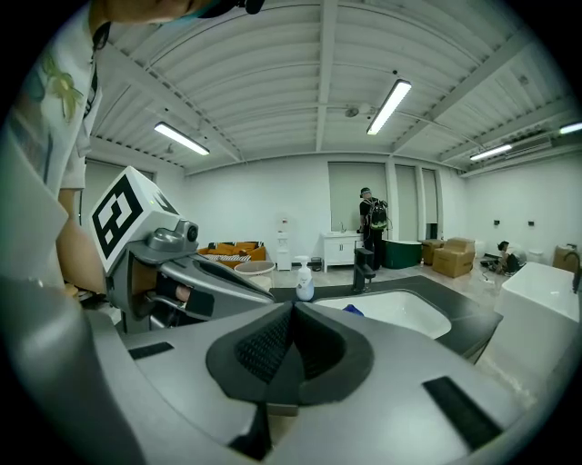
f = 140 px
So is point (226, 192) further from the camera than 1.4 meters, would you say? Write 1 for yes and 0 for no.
1

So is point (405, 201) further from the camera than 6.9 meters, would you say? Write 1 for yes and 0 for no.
0

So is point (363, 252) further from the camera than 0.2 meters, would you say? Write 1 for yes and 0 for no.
1

